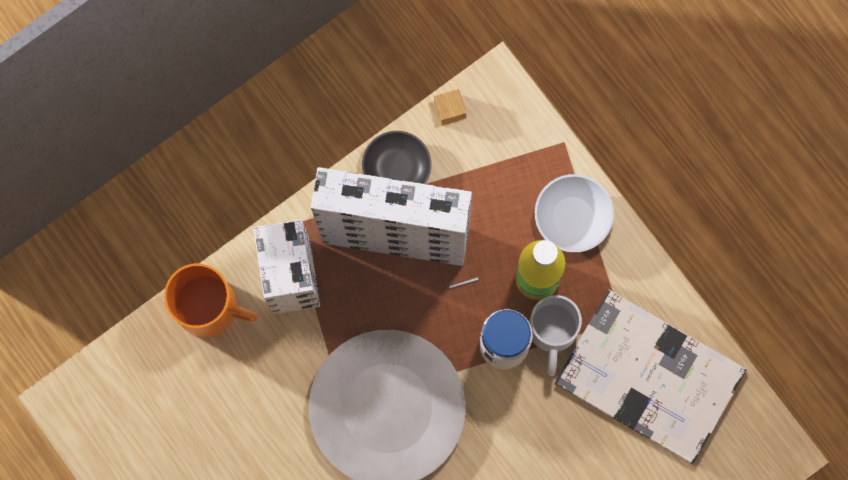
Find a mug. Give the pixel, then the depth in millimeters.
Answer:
(203, 301), 2938 millimeters

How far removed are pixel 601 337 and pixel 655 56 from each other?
0.923 metres

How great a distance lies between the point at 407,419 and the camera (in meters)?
2.909

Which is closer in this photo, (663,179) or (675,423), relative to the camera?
(675,423)

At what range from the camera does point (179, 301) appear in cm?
293.8

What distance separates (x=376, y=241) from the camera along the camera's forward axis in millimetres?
2853

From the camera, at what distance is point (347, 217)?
2.696m

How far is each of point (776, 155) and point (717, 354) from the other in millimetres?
850

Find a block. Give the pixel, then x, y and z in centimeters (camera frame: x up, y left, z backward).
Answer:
(450,107), at (18.0, -3.6, -294.4)

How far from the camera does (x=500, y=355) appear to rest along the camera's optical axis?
278.1 cm

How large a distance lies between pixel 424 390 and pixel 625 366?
271 mm

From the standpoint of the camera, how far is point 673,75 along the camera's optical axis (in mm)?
3699

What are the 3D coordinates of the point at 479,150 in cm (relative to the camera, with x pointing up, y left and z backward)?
(12.3, -7.6, -297.1)

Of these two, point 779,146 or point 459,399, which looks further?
point 779,146

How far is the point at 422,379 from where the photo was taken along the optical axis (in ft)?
9.568

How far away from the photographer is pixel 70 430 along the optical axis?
9.568 feet

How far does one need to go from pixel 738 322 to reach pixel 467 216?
108.5 cm

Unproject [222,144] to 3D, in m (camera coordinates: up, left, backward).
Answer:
(0.162, 0.343, -3.688)
